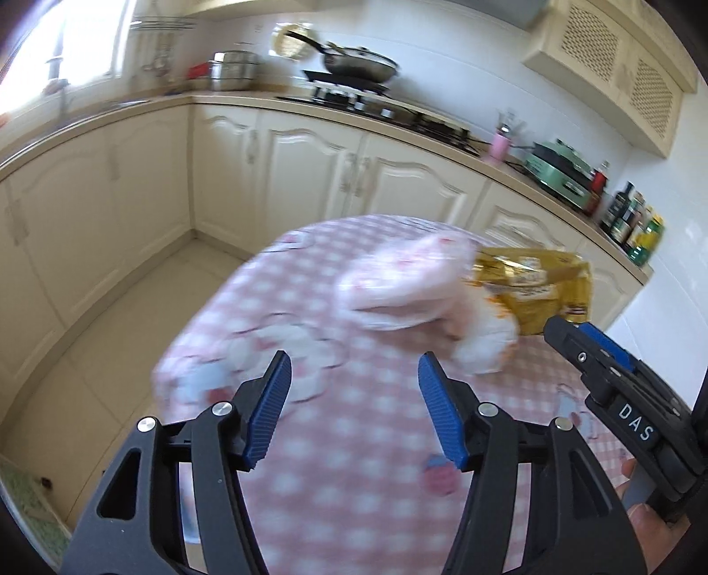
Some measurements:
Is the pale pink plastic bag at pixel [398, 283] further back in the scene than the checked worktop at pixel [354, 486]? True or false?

true

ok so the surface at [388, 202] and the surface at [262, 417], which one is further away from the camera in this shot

the surface at [388, 202]

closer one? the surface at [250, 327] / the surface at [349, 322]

the surface at [250, 327]

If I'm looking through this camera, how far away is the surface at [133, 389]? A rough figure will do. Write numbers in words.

twenty-seven inches

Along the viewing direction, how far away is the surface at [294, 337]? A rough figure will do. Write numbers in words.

eight inches

